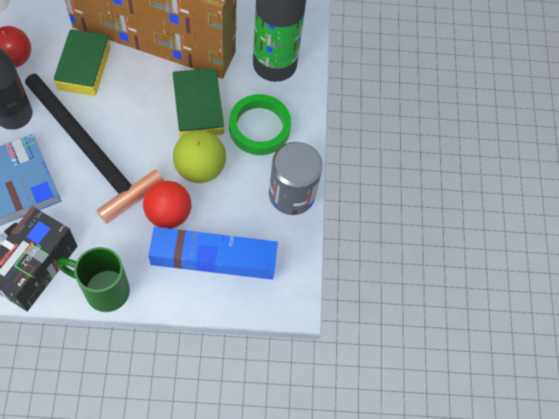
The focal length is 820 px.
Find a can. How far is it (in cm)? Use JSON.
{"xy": [294, 178], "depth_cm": 117.9}
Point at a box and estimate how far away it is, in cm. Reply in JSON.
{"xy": [32, 257], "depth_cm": 114.7}
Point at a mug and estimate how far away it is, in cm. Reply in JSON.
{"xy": [99, 276], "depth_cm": 121.2}
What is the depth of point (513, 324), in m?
2.105
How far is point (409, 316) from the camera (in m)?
2.097
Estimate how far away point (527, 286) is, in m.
2.150
